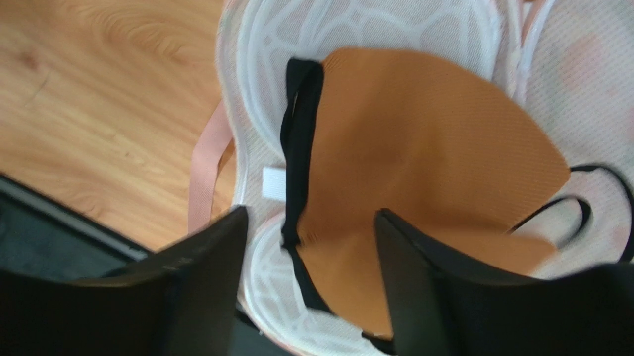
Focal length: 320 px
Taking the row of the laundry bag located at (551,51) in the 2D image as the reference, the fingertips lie below it.
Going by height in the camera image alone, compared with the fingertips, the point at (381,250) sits lower.
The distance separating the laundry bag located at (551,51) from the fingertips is 170 millimeters.
